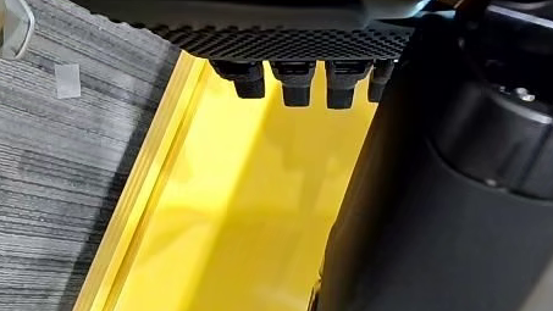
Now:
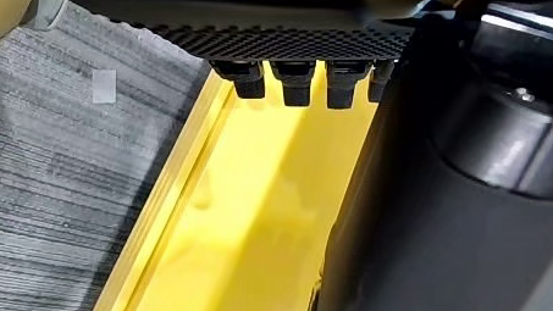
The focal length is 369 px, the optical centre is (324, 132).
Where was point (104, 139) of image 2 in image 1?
[73, 134]
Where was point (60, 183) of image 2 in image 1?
[32, 179]
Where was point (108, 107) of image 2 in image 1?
[74, 102]
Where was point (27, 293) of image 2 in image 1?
[10, 286]
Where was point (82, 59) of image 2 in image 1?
[43, 54]
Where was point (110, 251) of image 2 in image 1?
[88, 242]
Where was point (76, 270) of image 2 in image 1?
[56, 261]
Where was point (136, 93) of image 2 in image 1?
[101, 85]
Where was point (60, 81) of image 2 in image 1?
[22, 78]
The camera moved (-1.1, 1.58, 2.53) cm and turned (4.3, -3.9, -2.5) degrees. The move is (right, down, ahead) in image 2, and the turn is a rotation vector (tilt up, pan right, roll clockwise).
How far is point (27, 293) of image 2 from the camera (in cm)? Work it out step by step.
Match in image 1: (10, 286)
Lens distortion: small
Corrected for the turn = (10, 286) rotated by (-4.3, 3.9, 2.5) degrees = (35, 297)
Shift in x = 35 − 27 = 8 px, too small to triangulate
Depth by eye ≈ 44.5 cm
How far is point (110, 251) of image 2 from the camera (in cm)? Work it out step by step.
Match in image 1: (88, 242)
Lens distortion: small
Corrected for the turn = (88, 242) rotated by (-4.3, 3.9, 2.5) degrees = (112, 258)
Shift in y = 258 − 251 = 7 px, too small to triangulate
Depth by eye ≈ 49.5 cm
